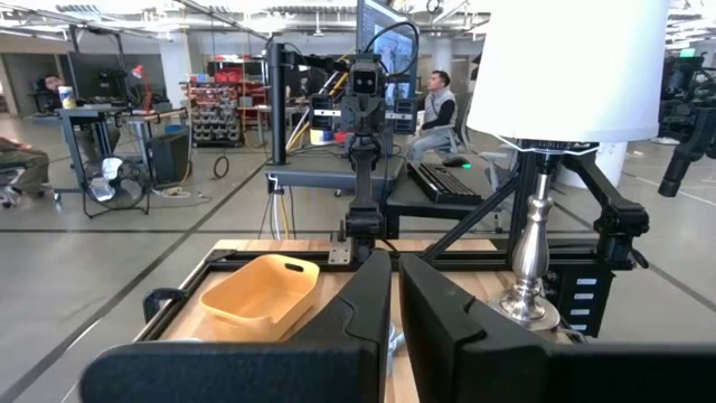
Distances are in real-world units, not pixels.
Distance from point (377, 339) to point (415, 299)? Around 2.5 centimetres
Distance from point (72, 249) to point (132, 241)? Around 35.5 centimetres
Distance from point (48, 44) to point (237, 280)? Around 502.9 centimetres
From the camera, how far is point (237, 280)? Around 51.6 centimetres
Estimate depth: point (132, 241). Around 240.3 centimetres
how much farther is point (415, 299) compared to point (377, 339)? Around 2.3 centimetres
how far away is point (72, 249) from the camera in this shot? Around 231.9 centimetres
